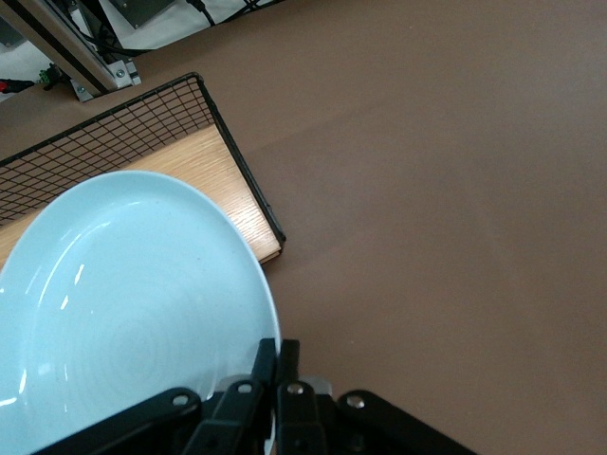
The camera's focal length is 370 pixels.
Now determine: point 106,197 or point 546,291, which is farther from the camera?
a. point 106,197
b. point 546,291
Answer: b. point 546,291
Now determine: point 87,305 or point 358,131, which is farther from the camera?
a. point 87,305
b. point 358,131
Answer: b. point 358,131
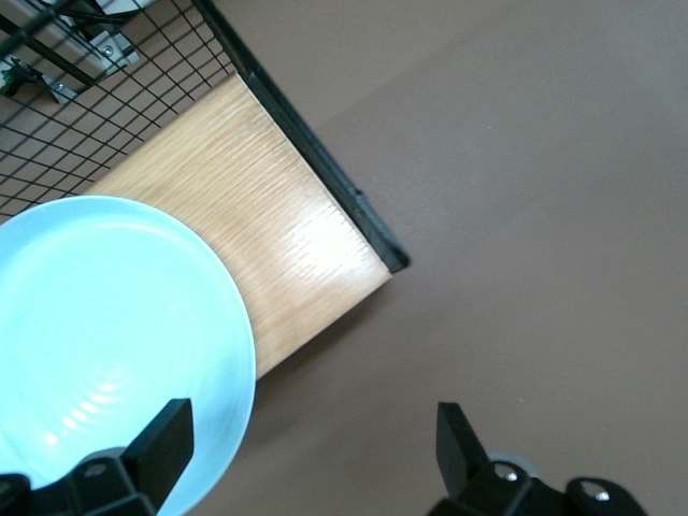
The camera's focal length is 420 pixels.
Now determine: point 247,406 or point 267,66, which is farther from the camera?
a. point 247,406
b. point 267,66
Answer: b. point 267,66
